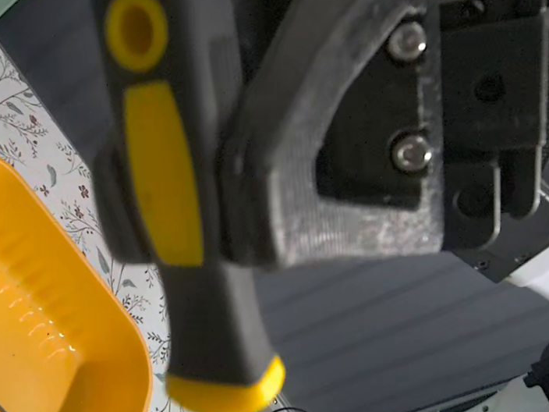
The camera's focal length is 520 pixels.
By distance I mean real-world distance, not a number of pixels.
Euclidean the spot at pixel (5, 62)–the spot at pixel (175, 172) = 57.2 centimeters
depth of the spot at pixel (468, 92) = 13.7 centimeters
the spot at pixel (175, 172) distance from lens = 6.4 centimeters
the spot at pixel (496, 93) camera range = 13.8 centimeters
